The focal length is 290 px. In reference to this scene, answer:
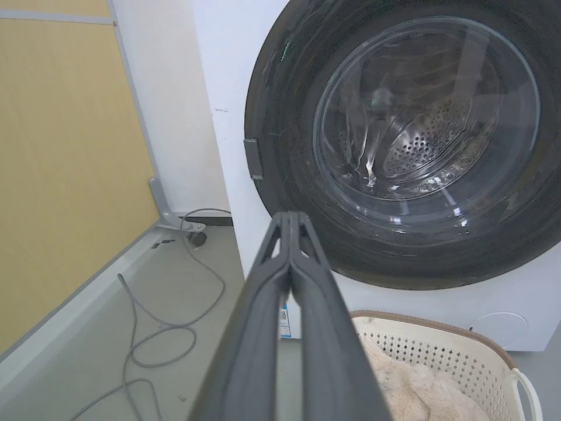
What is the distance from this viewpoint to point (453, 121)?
1.361 feet

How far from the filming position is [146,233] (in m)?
1.123

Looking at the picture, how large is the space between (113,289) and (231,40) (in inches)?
35.07

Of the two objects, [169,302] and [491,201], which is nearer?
[491,201]

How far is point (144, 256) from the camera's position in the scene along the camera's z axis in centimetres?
110.7

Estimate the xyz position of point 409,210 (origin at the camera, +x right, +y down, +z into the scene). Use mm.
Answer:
(224, -1, 488)

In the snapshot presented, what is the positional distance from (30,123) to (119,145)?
0.290 m

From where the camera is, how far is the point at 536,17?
28.4 centimetres

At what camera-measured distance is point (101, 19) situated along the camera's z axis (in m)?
0.865

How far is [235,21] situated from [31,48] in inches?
25.06

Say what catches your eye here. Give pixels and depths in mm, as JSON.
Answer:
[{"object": "white wicker-style basket", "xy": [451, 351], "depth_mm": 499}, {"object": "yellow panel", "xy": [13, 176], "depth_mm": 669}]

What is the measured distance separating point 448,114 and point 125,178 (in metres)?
0.989

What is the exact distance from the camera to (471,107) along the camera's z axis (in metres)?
0.397

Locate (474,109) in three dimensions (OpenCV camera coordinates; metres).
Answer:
(0.286, -0.149, 0.398)

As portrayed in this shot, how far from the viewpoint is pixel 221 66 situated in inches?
15.78

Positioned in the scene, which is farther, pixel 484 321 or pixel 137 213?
pixel 137 213

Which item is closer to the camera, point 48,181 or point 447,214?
point 447,214

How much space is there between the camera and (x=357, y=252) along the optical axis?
1.549 ft
